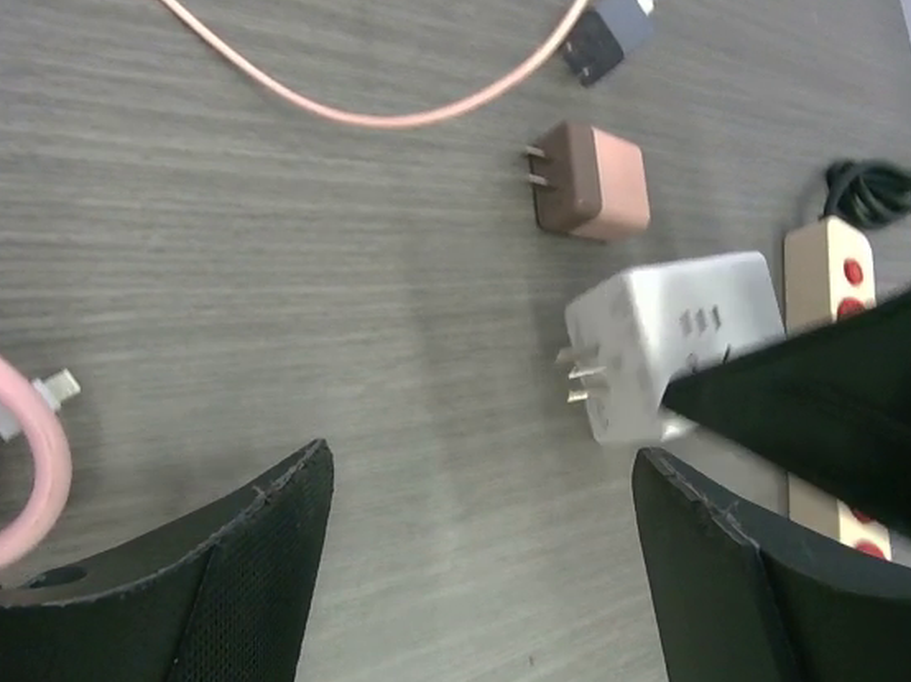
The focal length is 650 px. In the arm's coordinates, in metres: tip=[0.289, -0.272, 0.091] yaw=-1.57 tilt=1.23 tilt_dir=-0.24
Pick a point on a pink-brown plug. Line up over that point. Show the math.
Pink-brown plug: at (597, 183)
Where the gripper would land: (358, 493)
Error right in the image ≈ 0.080 m
Error up in the image ≈ 0.127 m
Image right, in the arm's axes = (cos(yaw), sin(yaw)) = (cos(-1.57), sin(-1.57)) = (0.001, -1.000)
Image up, in the arm's axes = (-sin(yaw), cos(yaw)) = (1.000, 0.001)
Move = error right × image right + error up × image up = 0.080 × (0.001, -1.000) + 0.127 × (1.000, 0.001) = (0.127, -0.080) m
Goal = tip + move = (0.289, -0.272) + (0.127, -0.080) = (0.416, -0.352) m
Length of the move = √(0.127² + (-0.080)²) = 0.150 m
Lined up to begin with (within 0.02 m)? 0.150 ≥ 0.02, so no
